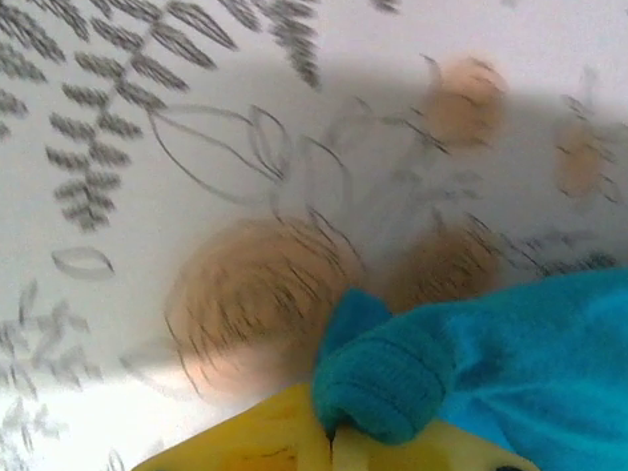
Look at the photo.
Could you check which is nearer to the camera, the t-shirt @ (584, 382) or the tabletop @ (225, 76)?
tabletop
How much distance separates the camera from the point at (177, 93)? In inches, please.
3.3
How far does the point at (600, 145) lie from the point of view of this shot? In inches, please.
4.8
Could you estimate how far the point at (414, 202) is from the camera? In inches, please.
4.3
